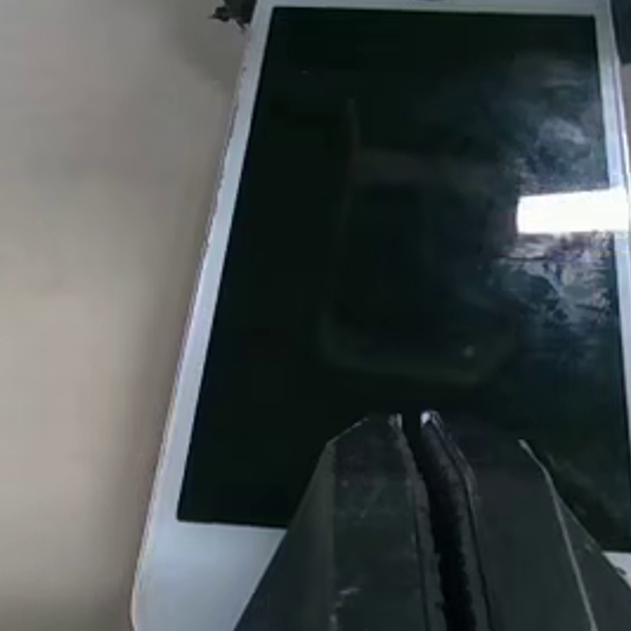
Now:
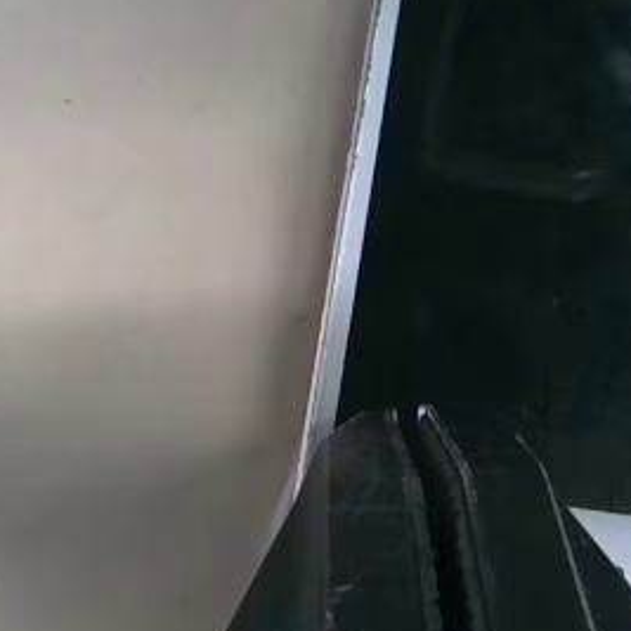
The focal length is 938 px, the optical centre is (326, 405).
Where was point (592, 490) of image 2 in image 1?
hidden
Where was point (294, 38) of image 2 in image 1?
[147, 220]
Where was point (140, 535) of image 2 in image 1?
out of view
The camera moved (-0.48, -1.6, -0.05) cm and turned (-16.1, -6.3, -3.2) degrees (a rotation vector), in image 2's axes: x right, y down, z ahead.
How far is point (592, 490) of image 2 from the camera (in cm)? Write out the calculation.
Match in image 1: hidden, so can't triangulate
Estimated depth ≈ 10.1 cm
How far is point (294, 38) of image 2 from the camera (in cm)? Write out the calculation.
Match in image 1: (147, 220)
Lens distortion: small
Corrected for the turn = (147, 220) rotated by (16.1, 6.3, 3.2) degrees = (259, -81)
Shift in y = -81 - 38 = -119 px
Pixels from centre = -81 - 405 = -486 px
Depth = (focal length * move down - pixels from centre * move ahead) / shift = (938 * (-1.6) - (-486) * (-0.05)) / (-119) = (-1500.8 - 24.3) / (-119) = -1525.1 / (-119) = 12.8 cm
